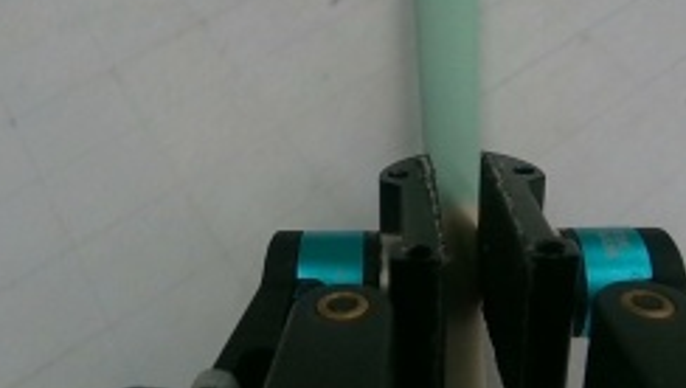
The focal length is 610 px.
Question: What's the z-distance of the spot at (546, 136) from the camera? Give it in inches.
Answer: 5.0 inches.

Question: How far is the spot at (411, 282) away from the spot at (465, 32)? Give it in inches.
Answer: 3.2 inches.

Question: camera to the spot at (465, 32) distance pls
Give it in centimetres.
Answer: 13.6 centimetres.

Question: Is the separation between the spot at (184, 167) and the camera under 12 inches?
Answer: Yes.

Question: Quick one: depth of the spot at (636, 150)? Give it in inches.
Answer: 4.9 inches.

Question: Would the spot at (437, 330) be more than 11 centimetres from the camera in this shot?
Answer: No.

